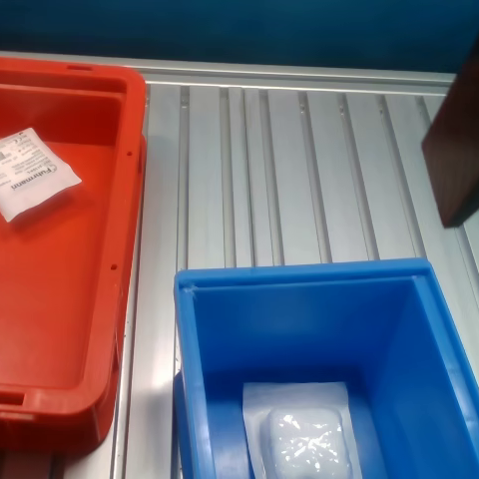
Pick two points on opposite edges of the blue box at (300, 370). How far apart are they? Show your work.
True span ≈ 15.1 cm
Edge pixels: (182, 373), (470, 368)
Span in pixels = √((470 - 182)² + (373 - 368)²) = 288 px
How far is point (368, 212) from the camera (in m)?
0.54
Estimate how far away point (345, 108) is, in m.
0.61
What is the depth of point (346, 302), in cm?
37.0
